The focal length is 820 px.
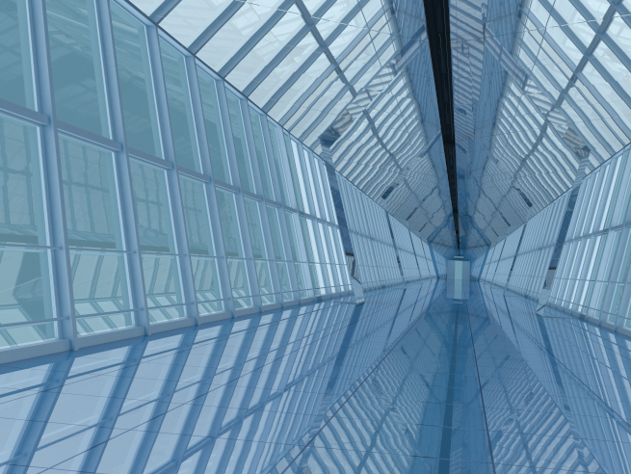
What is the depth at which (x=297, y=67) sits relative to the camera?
534 inches

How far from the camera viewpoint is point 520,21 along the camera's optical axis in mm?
9009

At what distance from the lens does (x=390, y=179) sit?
3070 centimetres

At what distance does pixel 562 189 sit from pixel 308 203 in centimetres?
1481

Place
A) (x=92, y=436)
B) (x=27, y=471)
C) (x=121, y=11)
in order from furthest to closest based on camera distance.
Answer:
(x=121, y=11) > (x=92, y=436) > (x=27, y=471)

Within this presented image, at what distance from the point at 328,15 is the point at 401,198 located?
100.0 ft

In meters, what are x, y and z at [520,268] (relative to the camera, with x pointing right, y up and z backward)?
(9.84, -1.44, -40.84)

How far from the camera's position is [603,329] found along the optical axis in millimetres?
17717

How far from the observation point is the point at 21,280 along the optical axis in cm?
3382

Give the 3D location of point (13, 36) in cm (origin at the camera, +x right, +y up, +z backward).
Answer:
(-1424, 924, -3825)

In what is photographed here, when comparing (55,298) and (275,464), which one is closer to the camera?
(275,464)

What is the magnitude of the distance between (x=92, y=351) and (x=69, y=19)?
31880 millimetres

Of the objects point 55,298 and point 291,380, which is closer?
point 291,380

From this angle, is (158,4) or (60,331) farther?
(158,4)

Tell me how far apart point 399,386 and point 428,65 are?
4.80 meters

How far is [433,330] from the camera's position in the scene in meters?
14.4

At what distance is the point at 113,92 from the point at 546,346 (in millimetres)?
7188

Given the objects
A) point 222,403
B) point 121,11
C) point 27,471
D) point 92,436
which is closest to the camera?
point 27,471

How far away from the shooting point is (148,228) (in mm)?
30114

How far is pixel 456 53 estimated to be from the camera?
10.1m

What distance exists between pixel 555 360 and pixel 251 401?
213 inches

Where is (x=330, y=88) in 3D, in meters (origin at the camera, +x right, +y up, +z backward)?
(0.26, 2.60, -14.67)

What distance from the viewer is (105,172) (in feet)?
106
